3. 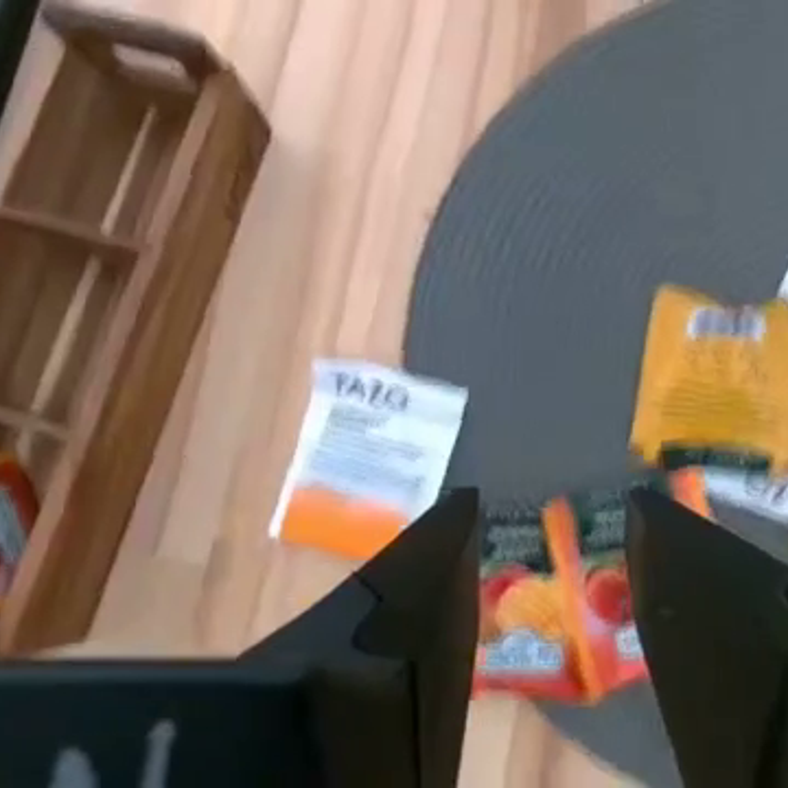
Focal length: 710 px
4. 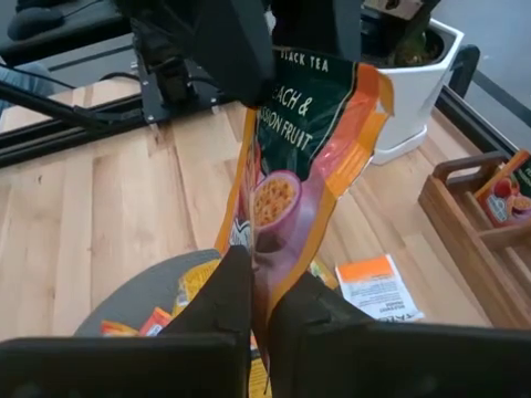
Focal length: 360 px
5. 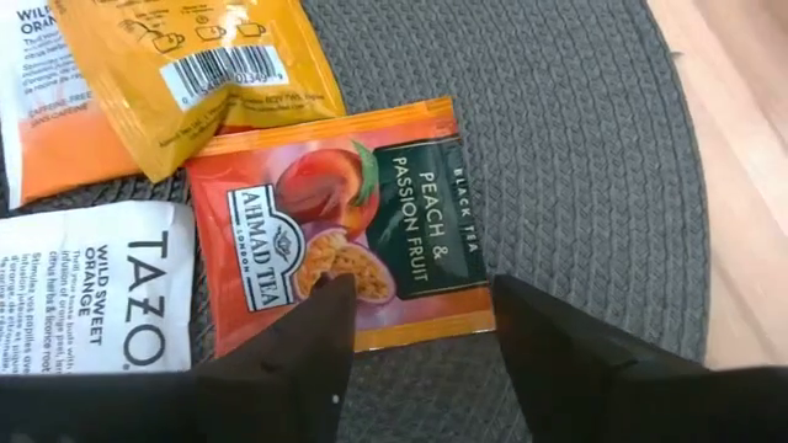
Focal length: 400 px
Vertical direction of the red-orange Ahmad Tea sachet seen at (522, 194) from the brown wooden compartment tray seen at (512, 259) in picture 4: up
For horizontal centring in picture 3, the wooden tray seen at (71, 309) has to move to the right.
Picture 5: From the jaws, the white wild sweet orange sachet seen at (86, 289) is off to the left as seen in the photo.
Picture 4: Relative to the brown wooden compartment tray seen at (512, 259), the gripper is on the left.
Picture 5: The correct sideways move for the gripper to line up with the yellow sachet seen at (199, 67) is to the left.
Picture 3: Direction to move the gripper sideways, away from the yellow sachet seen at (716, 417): left.
